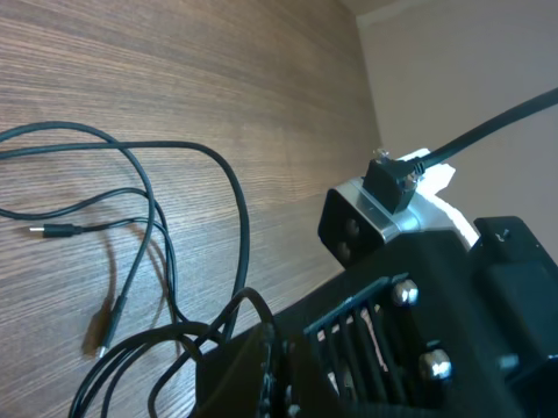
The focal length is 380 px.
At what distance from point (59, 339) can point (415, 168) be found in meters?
0.22

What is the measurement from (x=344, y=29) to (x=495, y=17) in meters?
0.30

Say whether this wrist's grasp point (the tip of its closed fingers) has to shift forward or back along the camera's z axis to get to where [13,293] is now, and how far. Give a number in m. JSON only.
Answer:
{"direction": "forward", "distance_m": 0.113}

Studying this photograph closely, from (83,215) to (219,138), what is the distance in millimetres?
169

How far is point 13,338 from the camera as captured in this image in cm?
20.5

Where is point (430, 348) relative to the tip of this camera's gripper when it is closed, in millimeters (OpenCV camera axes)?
(40, 3, 4)

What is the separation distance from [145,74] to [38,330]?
0.686ft

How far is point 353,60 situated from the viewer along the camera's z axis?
0.81 metres

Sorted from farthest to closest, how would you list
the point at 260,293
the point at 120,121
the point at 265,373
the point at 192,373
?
the point at 260,293
the point at 192,373
the point at 120,121
the point at 265,373

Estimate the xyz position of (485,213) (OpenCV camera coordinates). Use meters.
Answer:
(0.444, 0.009, 0.803)

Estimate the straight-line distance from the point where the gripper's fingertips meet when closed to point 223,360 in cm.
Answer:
2.0

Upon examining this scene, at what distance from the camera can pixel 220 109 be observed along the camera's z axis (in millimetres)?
391

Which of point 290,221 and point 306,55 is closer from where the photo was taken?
point 290,221

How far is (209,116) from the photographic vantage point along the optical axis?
0.38m

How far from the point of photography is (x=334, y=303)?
11.2 centimetres

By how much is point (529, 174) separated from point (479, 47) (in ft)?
0.91

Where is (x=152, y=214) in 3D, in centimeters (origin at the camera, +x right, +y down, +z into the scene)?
(-9.7, 0.4, 29.2)

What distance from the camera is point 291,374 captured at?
6.7 centimetres

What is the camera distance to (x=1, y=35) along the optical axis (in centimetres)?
22.5

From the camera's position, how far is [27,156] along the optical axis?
0.740ft

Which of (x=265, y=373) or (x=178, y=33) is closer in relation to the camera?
(x=265, y=373)

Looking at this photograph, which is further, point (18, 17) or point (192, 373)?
point (192, 373)

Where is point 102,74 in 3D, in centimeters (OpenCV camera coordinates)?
(-13.0, -10.0, 27.9)

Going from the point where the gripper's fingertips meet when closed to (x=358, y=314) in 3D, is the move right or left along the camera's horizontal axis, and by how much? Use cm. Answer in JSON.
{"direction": "right", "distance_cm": 2.4}

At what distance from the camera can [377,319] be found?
11.3cm

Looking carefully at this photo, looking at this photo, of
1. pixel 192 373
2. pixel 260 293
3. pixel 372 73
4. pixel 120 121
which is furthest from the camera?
pixel 372 73

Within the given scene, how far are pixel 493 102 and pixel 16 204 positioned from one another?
0.83 meters
